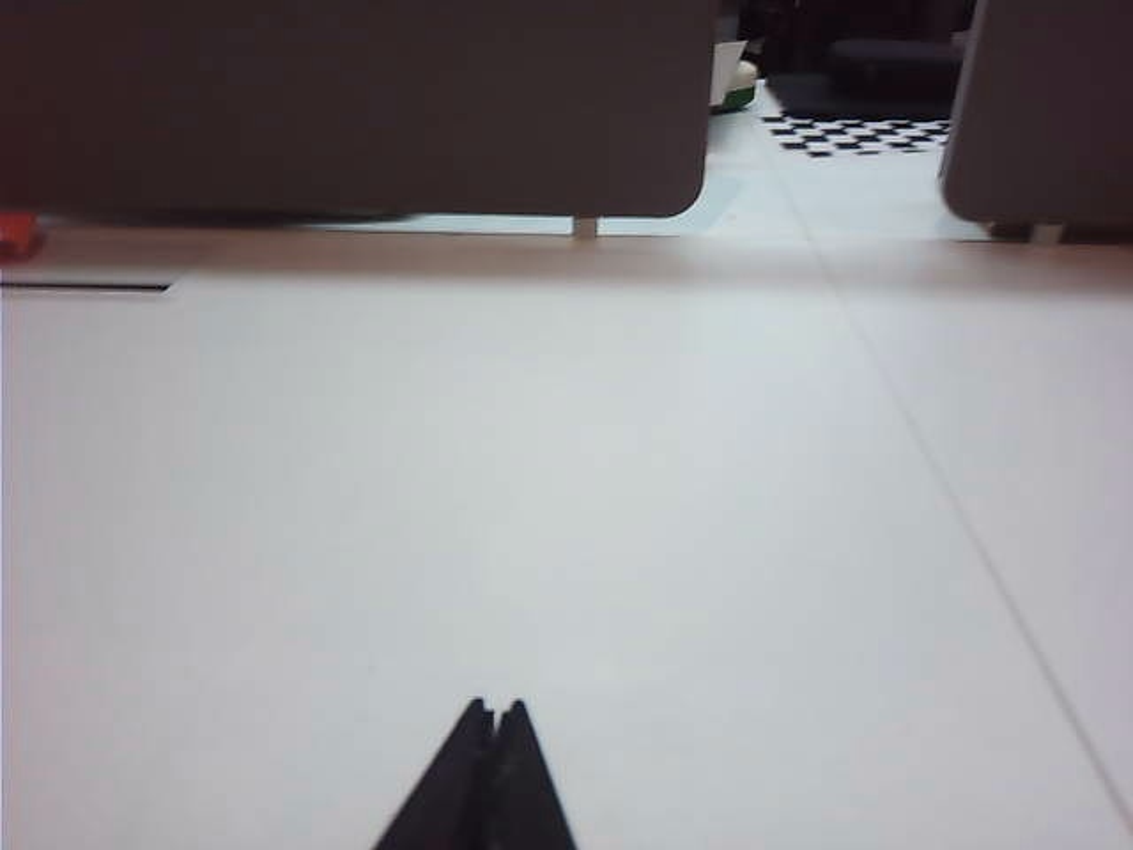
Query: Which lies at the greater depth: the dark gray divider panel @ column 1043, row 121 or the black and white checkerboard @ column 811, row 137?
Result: The black and white checkerboard.
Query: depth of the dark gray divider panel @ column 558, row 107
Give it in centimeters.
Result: About 66.3 cm.
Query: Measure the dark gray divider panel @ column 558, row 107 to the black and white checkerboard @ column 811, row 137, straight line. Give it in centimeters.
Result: 51.1 cm
